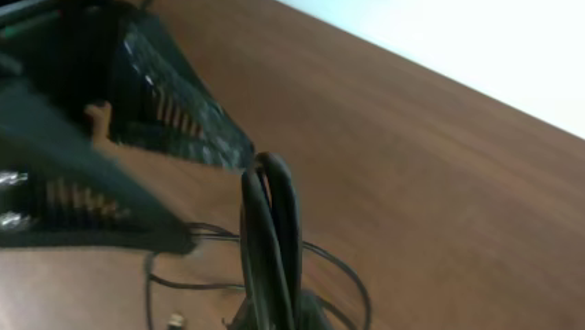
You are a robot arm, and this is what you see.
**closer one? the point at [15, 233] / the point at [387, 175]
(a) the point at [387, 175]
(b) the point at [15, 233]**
(b) the point at [15, 233]

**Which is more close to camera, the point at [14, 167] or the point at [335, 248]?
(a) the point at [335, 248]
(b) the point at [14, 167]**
(b) the point at [14, 167]

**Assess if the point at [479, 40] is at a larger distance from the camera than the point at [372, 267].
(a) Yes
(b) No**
(a) Yes

